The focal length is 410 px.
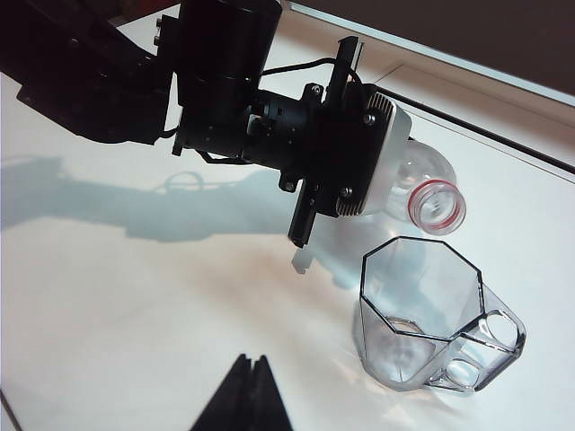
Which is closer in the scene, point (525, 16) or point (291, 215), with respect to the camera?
point (291, 215)

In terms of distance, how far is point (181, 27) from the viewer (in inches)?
10.42

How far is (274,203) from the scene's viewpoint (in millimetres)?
464

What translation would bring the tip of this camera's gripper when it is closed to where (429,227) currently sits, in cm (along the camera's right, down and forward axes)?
(9.8, -2.8, 17.0)

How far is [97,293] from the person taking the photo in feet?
1.28

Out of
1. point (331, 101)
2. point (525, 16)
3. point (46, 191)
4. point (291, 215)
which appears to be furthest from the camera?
point (525, 16)

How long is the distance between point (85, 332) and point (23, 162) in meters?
0.29

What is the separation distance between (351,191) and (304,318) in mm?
147

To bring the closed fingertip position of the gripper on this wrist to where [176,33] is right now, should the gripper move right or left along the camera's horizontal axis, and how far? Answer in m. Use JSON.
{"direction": "left", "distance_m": 0.068}

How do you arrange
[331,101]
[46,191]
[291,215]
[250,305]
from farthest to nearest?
[46,191] > [291,215] > [250,305] > [331,101]

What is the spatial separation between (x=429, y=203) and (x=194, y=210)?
28.2 centimetres

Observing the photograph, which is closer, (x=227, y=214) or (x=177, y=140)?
(x=177, y=140)

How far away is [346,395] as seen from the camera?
12.64 inches

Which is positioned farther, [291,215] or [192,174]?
[192,174]

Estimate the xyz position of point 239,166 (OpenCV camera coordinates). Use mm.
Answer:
(-66, -59, 508)

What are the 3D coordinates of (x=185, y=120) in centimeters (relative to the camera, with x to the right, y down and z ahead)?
(-7.8, -6.8, 29.7)

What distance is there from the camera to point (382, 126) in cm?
25.2

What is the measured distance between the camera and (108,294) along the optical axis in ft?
1.28

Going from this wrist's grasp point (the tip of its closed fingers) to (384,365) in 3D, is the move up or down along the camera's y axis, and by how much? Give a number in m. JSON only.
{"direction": "down", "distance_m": 0.070}

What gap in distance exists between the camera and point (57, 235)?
17.39 inches

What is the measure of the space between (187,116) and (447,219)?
0.633 feet

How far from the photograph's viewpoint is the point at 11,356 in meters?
0.35

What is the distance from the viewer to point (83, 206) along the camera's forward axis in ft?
1.54

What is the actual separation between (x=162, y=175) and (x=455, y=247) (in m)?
0.35

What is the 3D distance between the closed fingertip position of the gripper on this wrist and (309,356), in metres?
0.26

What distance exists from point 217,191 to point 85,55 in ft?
0.77

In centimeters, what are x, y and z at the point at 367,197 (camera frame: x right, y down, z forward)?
(4.9, -1.1, 26.5)
